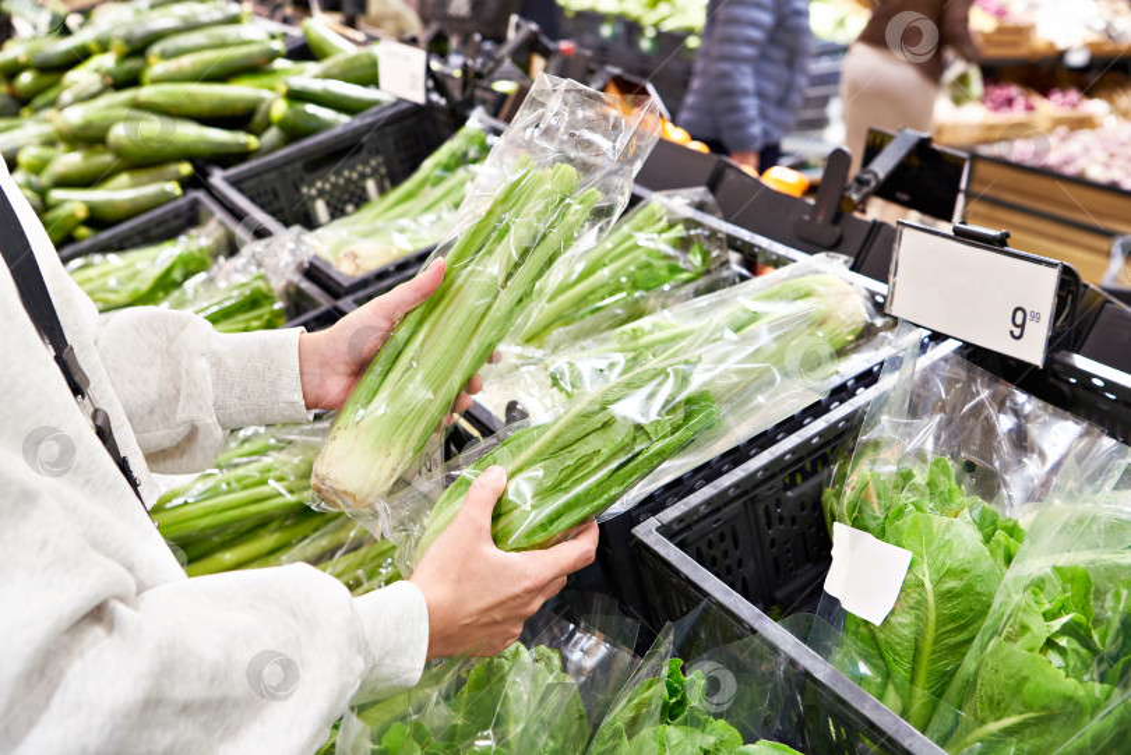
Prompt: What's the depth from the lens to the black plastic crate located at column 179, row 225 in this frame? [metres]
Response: 1.504 metres

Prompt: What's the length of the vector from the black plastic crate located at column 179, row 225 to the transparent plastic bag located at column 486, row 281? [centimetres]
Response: 82.3 centimetres

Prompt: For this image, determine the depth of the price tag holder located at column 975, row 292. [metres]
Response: 0.858 metres

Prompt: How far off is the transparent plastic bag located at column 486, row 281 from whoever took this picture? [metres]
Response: 0.826 metres

